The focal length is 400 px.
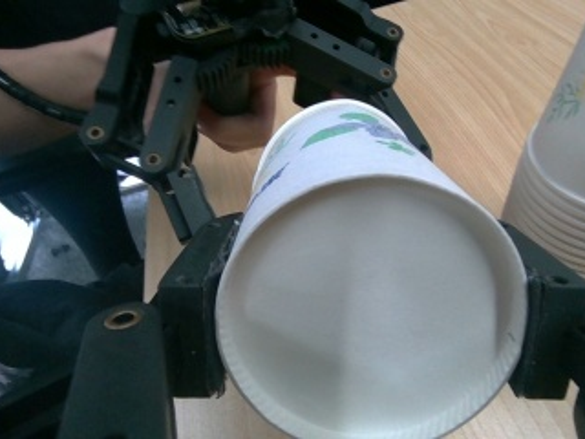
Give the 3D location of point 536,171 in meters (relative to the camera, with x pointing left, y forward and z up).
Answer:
(-0.105, 0.164, 0.021)

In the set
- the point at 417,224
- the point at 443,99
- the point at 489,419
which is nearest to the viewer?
the point at 417,224

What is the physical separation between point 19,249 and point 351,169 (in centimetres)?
150.1

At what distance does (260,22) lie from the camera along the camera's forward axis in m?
0.153

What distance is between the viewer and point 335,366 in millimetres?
77

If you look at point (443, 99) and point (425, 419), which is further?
point (443, 99)

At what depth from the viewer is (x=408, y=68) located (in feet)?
1.341

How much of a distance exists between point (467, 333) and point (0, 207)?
1.734 meters

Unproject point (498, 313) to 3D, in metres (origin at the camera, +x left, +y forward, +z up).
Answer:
(-0.040, 0.074, -0.018)

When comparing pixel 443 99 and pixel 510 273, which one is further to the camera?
pixel 443 99

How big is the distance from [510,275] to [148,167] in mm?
117

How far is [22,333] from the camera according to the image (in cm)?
32.6

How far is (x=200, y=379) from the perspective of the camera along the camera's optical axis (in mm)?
76

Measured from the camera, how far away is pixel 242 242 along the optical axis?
69mm

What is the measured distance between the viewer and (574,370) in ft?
0.234

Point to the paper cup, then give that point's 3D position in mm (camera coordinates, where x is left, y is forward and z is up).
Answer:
[370, 302], at (-15, 74, -16)

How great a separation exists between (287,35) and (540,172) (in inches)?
4.71

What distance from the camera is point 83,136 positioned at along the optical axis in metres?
0.145
